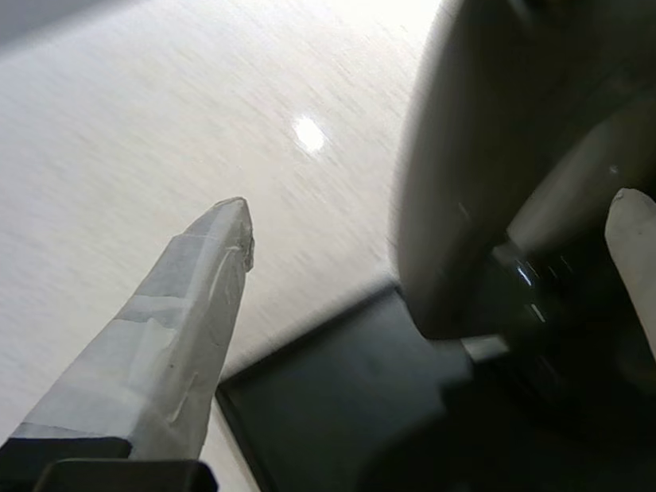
Comparing how far the spot at pixel 78,41 and the spot at pixel 441,486 are from the camera, the farther is the spot at pixel 78,41.
The spot at pixel 73,115 and the spot at pixel 250,377 differ in depth, and the closer of them is the spot at pixel 250,377.
Going straight from the spot at pixel 426,410 to the spot at pixel 73,115 covers three hundred four millimetres.
The spot at pixel 603,491 has a depth from the camera of two hundred thirty-four millimetres.
As far as I can tell, the spot at pixel 426,410 is two hundred sixty-one millimetres from the camera.
Along the camera's viewing axis, the spot at pixel 390,459 is two hundred fifty-three millimetres out.
